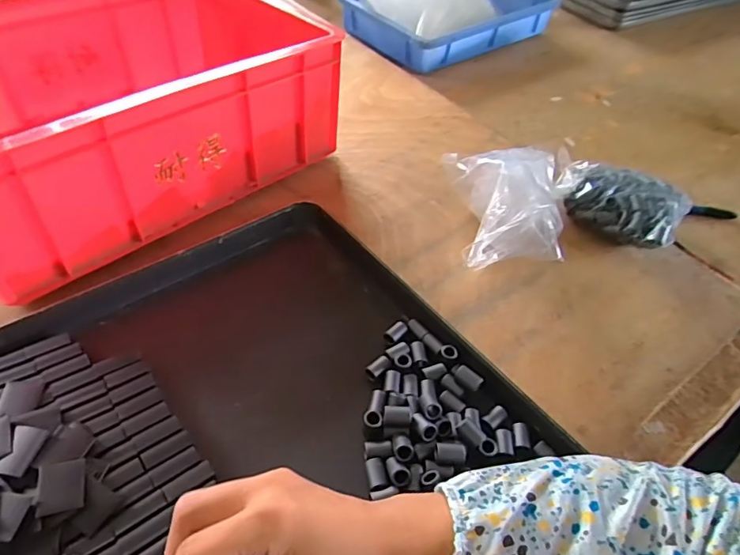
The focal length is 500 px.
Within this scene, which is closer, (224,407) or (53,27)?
(224,407)

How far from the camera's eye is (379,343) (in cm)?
44.5

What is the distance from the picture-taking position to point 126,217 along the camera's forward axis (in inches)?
18.49

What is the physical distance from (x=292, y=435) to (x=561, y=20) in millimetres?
986

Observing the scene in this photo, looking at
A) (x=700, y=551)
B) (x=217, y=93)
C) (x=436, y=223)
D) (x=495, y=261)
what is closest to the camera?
(x=700, y=551)

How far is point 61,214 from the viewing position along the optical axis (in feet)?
1.38

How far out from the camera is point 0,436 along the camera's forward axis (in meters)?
0.34

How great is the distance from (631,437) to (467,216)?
0.28 m

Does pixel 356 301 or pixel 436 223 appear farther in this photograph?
pixel 436 223

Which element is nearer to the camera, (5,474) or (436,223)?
(5,474)

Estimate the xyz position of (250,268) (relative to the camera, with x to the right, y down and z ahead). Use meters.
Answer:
(-0.120, -0.009, 0.507)

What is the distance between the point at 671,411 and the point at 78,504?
46.2 cm

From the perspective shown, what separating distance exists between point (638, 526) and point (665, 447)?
0.16 meters

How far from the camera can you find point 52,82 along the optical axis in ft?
1.99

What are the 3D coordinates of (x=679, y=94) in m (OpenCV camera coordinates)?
(0.513, -0.303, 0.835)

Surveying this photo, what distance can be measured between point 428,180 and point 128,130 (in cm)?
33.0

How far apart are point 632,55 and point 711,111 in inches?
7.45

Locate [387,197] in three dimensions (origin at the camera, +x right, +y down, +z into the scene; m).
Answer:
(0.021, -0.094, 0.588)

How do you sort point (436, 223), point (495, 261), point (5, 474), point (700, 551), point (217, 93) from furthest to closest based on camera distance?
point (436, 223), point (495, 261), point (217, 93), point (5, 474), point (700, 551)

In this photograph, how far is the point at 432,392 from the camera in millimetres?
402

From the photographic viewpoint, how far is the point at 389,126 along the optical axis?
27.05 inches

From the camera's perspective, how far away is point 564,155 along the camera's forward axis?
2.058 ft

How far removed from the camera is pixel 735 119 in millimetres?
786
